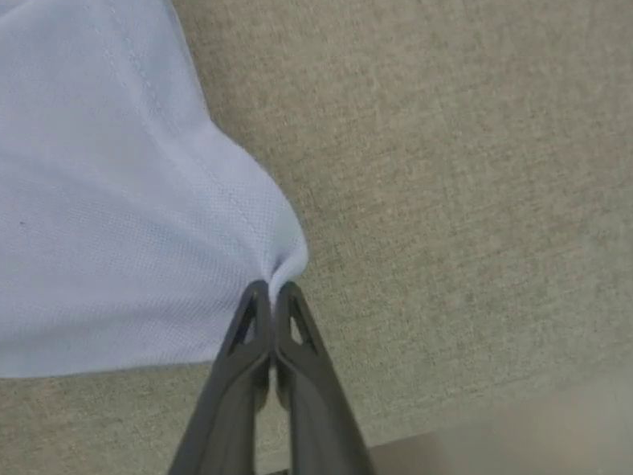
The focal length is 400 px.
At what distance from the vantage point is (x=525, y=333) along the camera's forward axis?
0.513ft

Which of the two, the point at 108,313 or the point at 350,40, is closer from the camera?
the point at 108,313

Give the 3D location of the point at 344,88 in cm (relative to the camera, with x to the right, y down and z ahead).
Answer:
(1.0, -5.4, 14.6)

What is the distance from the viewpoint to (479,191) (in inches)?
5.84

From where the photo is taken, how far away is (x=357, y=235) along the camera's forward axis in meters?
0.144

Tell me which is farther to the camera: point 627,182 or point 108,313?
point 627,182

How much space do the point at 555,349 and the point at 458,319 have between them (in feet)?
0.132

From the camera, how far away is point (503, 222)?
150mm

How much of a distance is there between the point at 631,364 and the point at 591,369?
0.061ft

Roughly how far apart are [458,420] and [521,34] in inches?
5.77

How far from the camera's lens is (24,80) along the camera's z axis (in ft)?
0.392

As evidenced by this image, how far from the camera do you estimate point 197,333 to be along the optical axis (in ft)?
0.431

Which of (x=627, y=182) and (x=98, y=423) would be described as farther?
(x=627, y=182)

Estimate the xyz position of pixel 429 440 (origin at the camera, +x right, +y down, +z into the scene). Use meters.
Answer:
(0.045, 0.081, 0.164)

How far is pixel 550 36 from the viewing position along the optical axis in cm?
15.6

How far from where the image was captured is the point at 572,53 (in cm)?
15.6

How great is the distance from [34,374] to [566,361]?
7.82 inches

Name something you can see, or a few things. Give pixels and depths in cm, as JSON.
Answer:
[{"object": "garment", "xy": [3, 234], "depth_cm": 12.4}]
